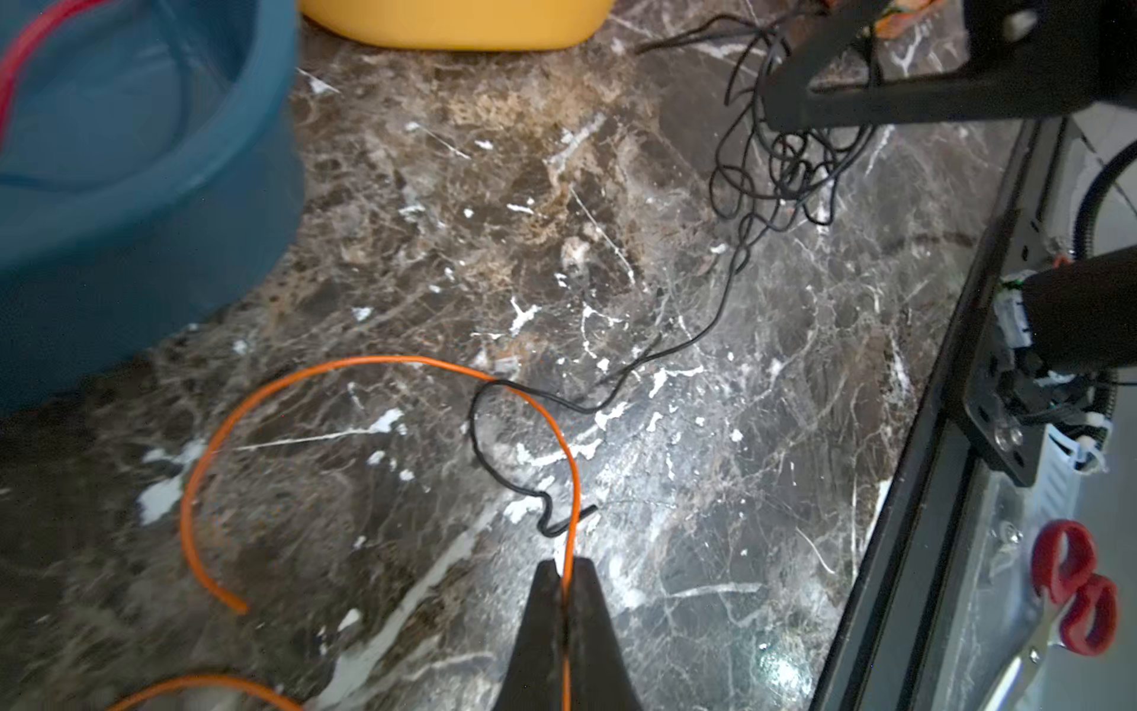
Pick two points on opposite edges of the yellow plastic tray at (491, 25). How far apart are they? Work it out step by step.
Physical size ≈ 10.6 cm
Edge pixels: (321, 25), (600, 25)
Apparent size = 600 − 321 = 279 px
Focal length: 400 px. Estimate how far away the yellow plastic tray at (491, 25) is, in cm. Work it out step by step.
Depth = focal length × physical size ÷ apparent size = 400 × 10.6 ÷ 279 = 15.2 cm
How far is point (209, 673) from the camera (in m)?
0.101
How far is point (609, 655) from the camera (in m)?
0.066
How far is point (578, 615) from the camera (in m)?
0.075
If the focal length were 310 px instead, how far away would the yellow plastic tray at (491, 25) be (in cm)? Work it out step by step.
Depth = focal length × physical size ÷ apparent size = 310 × 10.6 ÷ 279 = 11.8 cm
